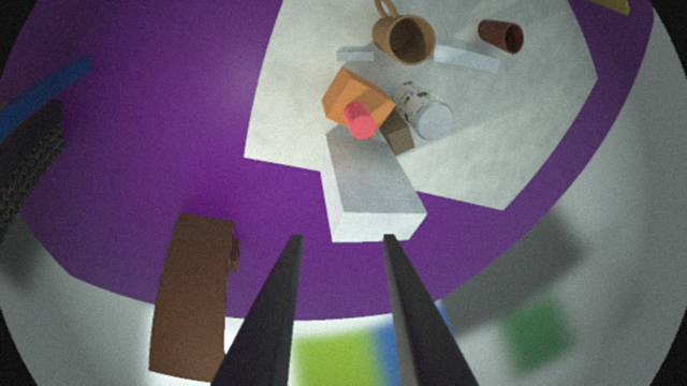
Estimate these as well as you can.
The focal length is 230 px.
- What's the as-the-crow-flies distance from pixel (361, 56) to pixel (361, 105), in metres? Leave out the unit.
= 0.11
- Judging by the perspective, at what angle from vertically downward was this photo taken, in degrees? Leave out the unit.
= 46
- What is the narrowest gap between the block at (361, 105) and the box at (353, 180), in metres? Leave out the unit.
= 0.04
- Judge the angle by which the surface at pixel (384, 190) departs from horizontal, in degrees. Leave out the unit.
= 90
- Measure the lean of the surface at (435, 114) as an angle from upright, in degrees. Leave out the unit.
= 90
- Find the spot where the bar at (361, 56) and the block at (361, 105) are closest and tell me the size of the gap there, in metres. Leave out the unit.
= 0.01
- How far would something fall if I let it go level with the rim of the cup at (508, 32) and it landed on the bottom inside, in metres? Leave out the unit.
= 0.08
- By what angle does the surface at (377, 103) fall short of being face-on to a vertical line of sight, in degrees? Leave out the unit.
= 0
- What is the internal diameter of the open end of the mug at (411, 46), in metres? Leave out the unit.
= 0.07
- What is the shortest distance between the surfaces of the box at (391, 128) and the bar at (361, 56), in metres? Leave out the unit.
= 0.10
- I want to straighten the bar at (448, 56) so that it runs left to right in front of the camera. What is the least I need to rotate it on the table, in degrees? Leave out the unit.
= 1
